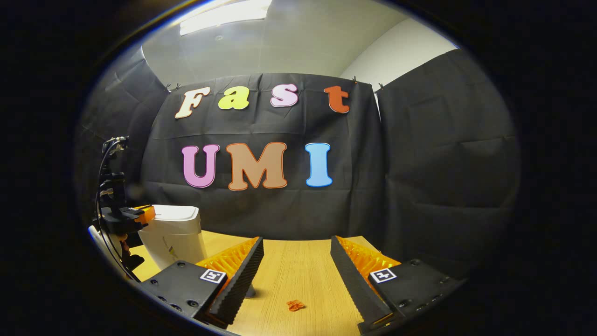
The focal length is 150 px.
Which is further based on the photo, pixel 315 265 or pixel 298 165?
pixel 298 165

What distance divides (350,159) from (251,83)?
978mm

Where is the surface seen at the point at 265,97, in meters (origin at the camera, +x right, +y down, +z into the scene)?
(-0.215, -0.668, 0.899)

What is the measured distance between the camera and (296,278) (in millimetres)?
426

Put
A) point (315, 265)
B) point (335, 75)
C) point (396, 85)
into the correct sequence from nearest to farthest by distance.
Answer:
point (315, 265), point (396, 85), point (335, 75)

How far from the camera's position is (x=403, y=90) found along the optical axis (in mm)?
691

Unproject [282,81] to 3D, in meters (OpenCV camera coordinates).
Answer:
(-0.102, -0.873, 0.934)

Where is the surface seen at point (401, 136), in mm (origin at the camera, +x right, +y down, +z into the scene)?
(681, -341, 783)

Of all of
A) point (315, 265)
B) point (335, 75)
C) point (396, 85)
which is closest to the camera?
point (315, 265)

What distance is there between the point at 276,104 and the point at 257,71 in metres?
1.62

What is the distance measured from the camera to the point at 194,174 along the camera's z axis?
815 mm

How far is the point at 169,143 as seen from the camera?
30.35 inches

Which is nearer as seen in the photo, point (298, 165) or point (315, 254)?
point (315, 254)

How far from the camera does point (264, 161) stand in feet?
2.78

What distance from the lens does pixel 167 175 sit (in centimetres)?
77.7

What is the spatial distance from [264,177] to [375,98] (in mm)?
1144

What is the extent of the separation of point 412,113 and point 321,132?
634mm

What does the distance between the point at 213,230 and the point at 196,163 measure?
19.26 inches

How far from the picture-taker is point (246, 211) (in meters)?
0.83

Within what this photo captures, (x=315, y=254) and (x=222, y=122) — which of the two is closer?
(x=315, y=254)

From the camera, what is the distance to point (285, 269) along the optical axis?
1.613ft

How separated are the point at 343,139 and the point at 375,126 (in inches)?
11.75

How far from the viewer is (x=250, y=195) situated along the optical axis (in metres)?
0.84
